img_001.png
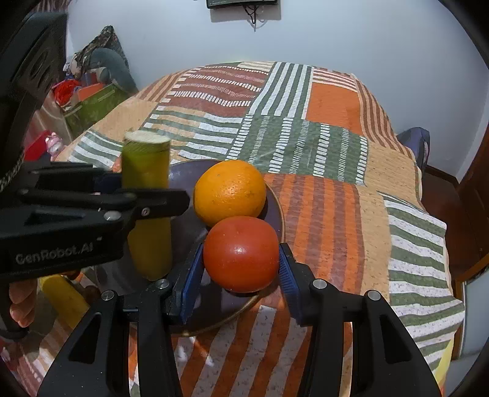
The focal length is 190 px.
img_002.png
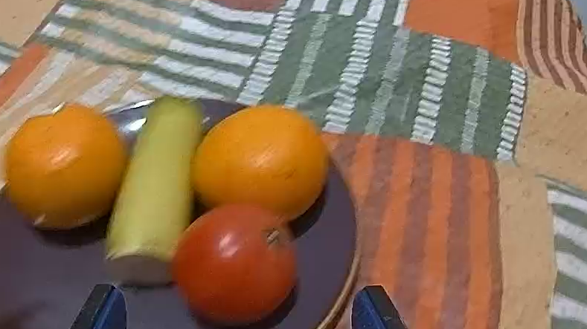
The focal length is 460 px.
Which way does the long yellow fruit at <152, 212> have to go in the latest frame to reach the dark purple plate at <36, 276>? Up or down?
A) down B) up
A
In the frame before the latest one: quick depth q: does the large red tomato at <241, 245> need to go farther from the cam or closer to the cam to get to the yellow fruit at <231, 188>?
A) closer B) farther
B
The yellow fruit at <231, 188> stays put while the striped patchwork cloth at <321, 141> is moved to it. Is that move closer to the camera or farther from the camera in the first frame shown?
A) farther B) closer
B
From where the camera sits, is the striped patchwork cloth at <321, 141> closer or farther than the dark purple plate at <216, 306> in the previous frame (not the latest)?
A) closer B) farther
B
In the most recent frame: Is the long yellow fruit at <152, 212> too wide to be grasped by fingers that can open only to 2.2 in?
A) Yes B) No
B
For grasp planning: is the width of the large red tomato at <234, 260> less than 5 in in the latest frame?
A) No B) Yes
B
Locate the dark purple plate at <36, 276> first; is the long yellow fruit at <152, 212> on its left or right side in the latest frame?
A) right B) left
A
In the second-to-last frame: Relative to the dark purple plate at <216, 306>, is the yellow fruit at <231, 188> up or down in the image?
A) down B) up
B
